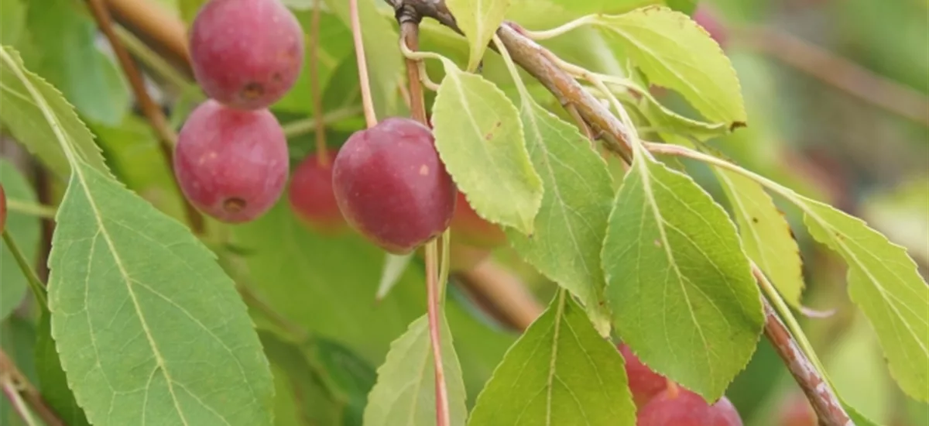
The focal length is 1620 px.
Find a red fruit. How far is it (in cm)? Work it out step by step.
Location: (394, 185)
Opposite edges: (368, 128), (419, 244)
Span in the image = sqrt((419 - 368)**2 + (244 - 128)**2) = 127 px
True span ~ 2.2 cm
Depth = focal length * true span / span in the image = 1620 * 2.2 / 127 = 28.1 cm
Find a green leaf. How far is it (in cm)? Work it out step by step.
Location: (679, 280)
Opposite edges: (636, 156), (720, 395)
Span in the image = sqrt((720 - 636)**2 + (395 - 156)**2) = 253 px
True span ~ 4.5 cm
Depth = focal length * true span / span in the image = 1620 * 4.5 / 253 = 28.8 cm
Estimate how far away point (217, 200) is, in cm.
31.9
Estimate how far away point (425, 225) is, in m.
0.282
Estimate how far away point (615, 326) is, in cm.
28.6
